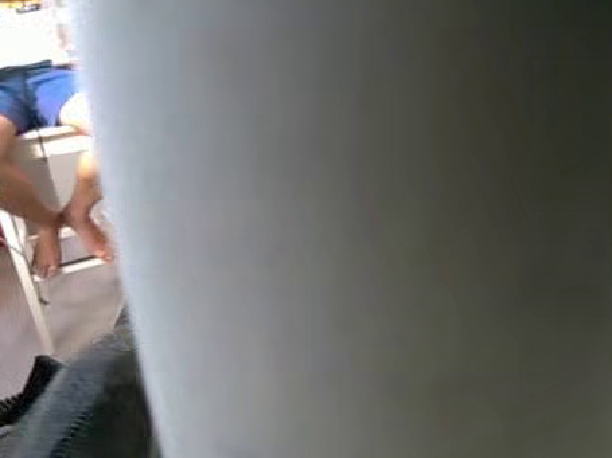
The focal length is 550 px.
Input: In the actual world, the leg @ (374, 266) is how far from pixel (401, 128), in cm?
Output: 1.2 centimeters
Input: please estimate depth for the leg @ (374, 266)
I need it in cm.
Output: 4.8 centimeters
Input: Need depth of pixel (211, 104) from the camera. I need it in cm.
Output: 4.6 centimeters
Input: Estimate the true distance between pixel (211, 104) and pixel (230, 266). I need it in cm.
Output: 1.5 centimeters
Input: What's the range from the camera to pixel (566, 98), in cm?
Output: 4.4 centimeters
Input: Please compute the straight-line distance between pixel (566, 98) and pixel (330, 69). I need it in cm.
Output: 1.8 centimeters
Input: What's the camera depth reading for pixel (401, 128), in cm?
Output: 4.4 centimeters
